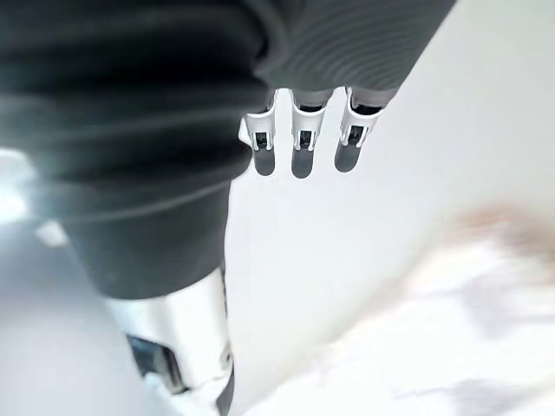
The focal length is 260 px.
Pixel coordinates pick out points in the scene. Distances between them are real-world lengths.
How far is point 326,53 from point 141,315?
8.2 cm

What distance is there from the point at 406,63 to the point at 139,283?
3.69 inches

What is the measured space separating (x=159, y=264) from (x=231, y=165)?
0.100 feet

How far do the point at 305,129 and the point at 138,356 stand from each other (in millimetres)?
128

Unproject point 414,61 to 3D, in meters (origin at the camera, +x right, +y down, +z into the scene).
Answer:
(0.040, -0.044, 0.073)

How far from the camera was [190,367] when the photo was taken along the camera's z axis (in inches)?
3.03

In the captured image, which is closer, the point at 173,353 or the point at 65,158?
the point at 65,158

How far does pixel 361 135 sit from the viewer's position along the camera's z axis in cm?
14.2

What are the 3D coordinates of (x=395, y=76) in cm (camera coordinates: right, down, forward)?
(3.7, -4.2, 7.7)

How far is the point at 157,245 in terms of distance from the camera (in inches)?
2.44

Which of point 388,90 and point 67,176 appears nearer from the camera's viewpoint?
point 67,176

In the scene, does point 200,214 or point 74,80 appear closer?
point 74,80

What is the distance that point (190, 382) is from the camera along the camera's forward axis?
79 mm

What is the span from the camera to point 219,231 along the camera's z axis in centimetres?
7.2

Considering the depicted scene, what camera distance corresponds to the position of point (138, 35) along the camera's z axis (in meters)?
0.042

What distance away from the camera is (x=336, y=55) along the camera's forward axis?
6.5 centimetres

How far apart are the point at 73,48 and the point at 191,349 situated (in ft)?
0.242

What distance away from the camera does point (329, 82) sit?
0.075m

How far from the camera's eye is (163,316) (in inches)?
2.77

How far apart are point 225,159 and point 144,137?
17 millimetres

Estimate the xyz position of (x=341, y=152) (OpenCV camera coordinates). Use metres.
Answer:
(0.044, -0.040, 0.162)
